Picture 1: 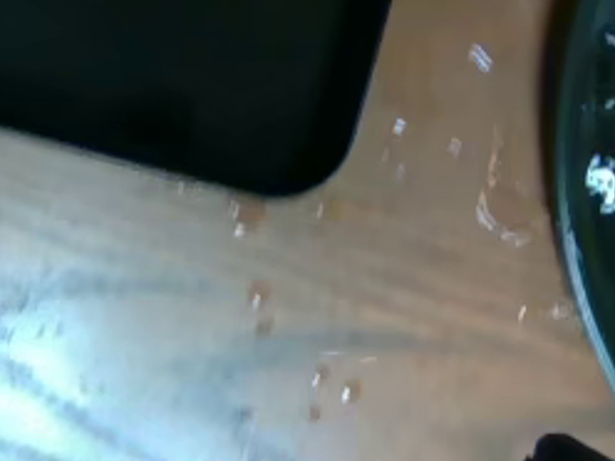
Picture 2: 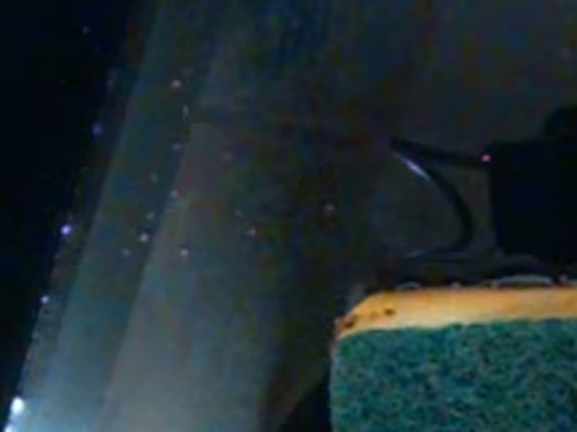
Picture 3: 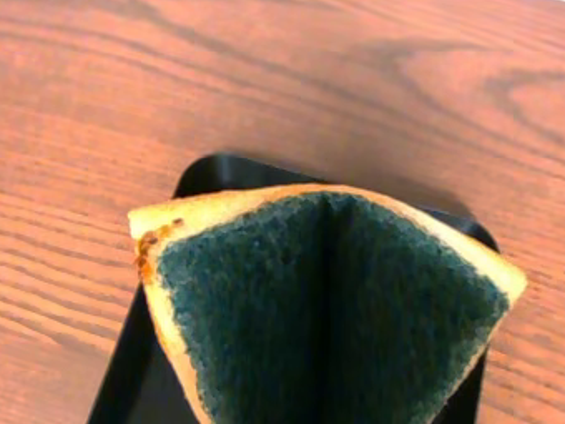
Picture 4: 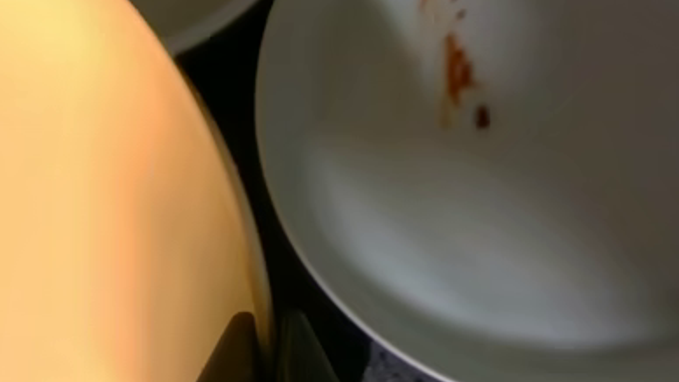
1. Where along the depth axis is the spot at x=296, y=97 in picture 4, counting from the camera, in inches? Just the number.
7.7
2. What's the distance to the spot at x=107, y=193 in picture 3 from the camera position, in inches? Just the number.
13.9
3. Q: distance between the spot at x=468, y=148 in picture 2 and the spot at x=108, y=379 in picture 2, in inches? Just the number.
2.5
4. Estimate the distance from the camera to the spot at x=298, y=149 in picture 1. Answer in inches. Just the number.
11.6
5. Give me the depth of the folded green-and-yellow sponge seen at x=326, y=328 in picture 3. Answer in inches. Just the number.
2.8
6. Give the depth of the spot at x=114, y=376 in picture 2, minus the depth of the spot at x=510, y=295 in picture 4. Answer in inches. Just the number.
-2.2
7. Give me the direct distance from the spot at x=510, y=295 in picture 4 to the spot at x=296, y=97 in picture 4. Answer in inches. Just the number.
3.8
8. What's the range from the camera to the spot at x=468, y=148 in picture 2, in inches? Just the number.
4.7
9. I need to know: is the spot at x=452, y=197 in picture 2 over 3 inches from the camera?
yep
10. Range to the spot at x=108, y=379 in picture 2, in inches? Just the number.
5.5
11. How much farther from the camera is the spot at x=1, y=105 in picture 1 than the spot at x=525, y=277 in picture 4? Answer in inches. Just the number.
2.9
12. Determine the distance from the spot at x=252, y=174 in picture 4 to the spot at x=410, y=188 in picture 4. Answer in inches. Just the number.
2.2
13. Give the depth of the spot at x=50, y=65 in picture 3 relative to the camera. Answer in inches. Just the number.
15.4
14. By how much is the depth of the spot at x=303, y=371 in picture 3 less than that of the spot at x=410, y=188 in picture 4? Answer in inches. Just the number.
5.2
